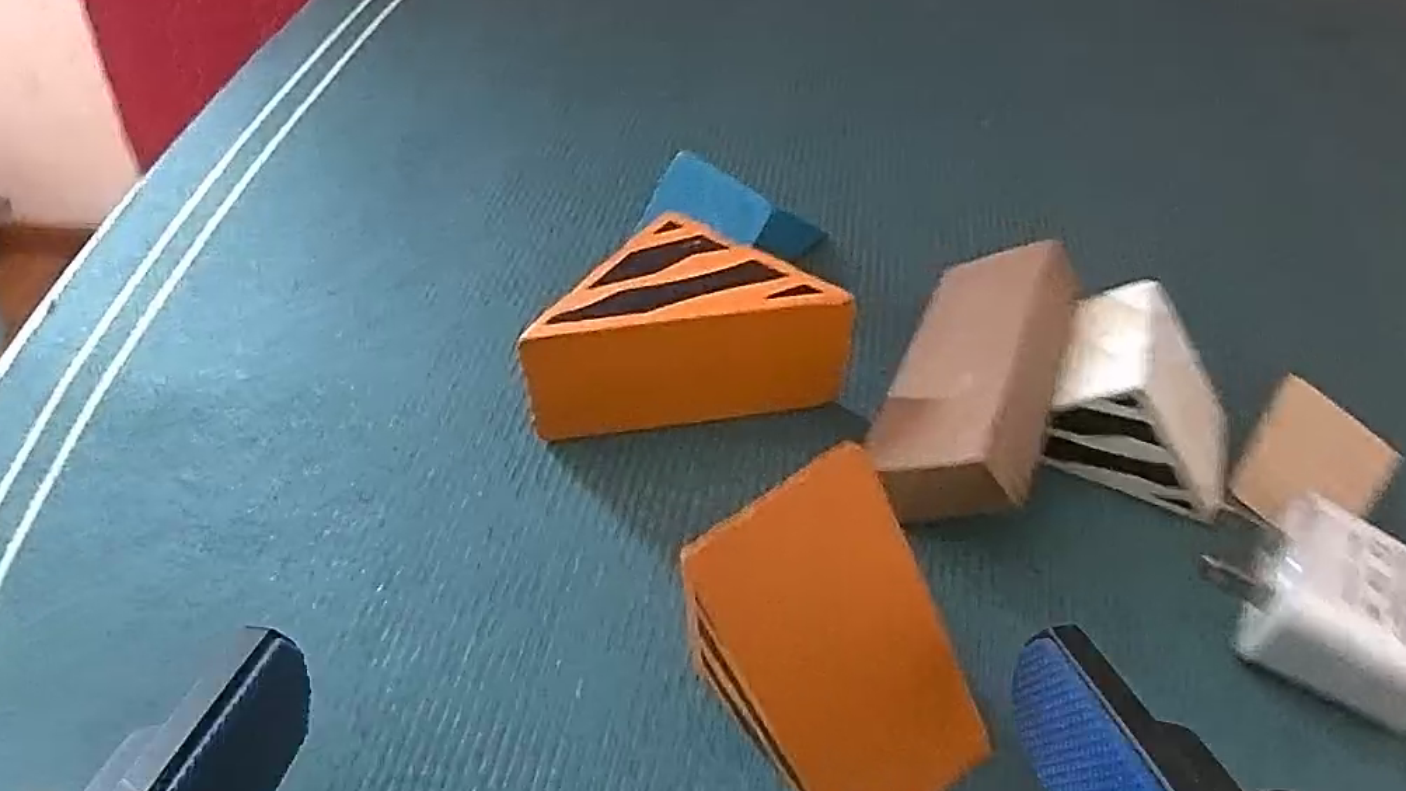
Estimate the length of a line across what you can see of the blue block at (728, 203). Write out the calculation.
Real span ≈ 3.5 cm
Opposite edges: (657, 186), (811, 223)
Span in the image = √((811 - 657)² + (223 - 186)²) = 158 px
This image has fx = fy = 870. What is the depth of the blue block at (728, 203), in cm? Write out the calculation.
Distance from the camera = focal length · real span / span in the image = 870 · 3.5 / 158 = 19.3 cm
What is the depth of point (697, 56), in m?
0.258
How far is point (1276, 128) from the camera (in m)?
0.230
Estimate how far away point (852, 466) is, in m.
0.111
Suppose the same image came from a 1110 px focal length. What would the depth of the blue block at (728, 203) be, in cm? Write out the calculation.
Distance from the camera = focal length · real span / span in the image = 1110 · 3.5 / 158 = 24.6 cm
